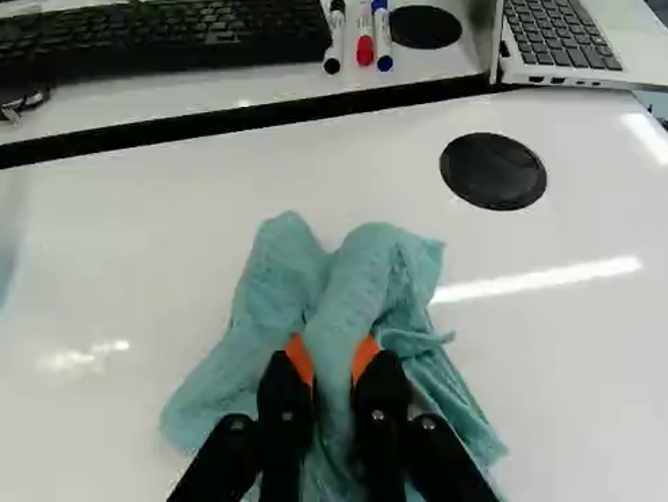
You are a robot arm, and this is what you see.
Find how much deeper point (555, 123) is than point (41, 280) in this image. [cm] Answer in JSON. -> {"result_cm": 9.1}
Find how much deeper point (273, 0) is than point (509, 439) in this image. [cm] Answer in JSON. -> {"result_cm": 20.5}
Find how much deeper point (296, 206) is than point (111, 371) in this image. [cm] Answer in JSON. -> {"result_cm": 7.2}
How far is point (8, 426) from me, looking through this camera? [cm] Answer in JSON. -> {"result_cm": 17.8}
I need the actual distance from point (8, 426) to point (273, 0), not the on-screen one. [cm] Answer in JSON. -> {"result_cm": 45.1}
